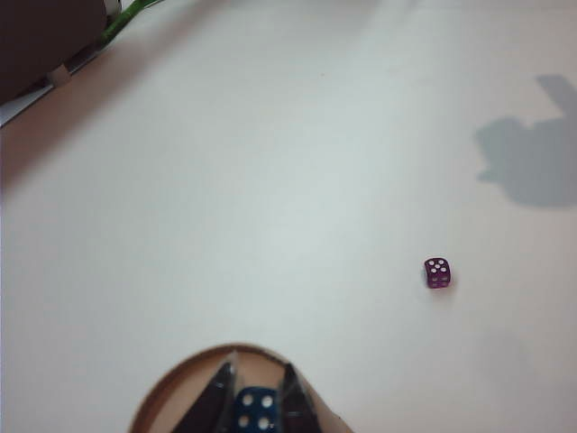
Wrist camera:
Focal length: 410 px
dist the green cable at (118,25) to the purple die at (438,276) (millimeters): 563
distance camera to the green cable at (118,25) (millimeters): 571
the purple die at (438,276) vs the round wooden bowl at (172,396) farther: purple die
